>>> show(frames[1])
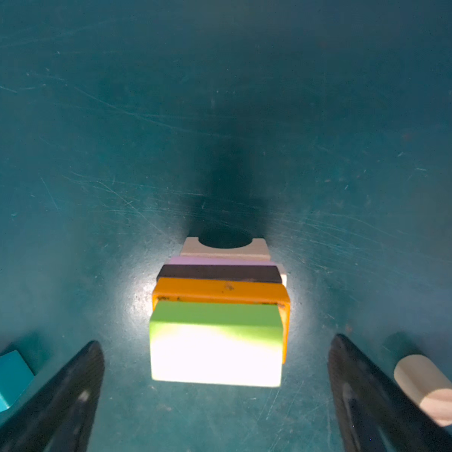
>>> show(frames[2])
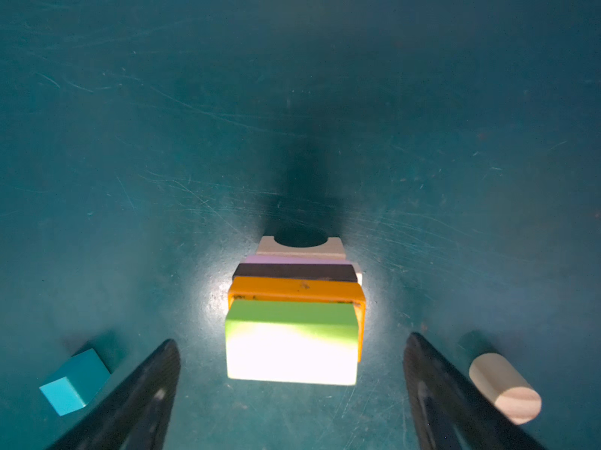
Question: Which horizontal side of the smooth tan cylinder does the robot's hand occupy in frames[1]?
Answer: left

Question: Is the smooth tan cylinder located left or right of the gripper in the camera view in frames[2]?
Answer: right

